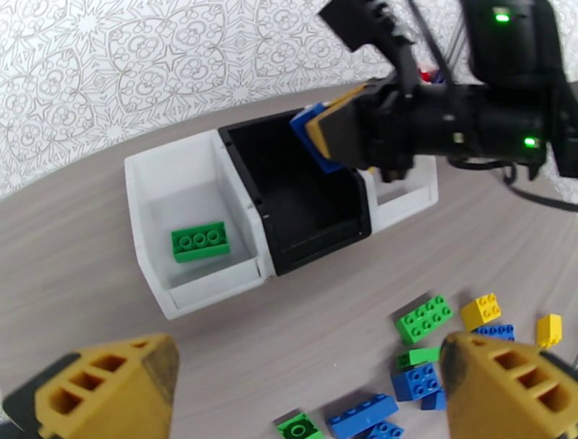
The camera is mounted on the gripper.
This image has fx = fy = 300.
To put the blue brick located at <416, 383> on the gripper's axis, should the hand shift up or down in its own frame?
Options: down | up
down
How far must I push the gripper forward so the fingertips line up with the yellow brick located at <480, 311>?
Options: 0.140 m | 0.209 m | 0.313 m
0.140 m
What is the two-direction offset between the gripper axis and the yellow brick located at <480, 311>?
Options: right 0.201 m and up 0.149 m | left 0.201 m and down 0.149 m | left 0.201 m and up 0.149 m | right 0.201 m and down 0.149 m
right 0.201 m and down 0.149 m
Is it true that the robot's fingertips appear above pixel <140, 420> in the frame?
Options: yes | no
yes
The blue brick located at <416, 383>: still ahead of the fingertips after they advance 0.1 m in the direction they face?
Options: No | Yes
No
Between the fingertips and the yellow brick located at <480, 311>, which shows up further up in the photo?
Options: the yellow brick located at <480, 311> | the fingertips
the yellow brick located at <480, 311>
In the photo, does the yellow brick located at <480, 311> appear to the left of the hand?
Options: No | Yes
No
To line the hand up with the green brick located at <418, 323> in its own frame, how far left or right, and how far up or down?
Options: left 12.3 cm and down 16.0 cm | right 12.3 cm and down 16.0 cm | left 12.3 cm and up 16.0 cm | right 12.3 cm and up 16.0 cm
right 12.3 cm and down 16.0 cm
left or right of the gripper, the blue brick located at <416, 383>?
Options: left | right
right
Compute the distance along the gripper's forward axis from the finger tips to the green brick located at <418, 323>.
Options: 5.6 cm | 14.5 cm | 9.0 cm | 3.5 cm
14.5 cm
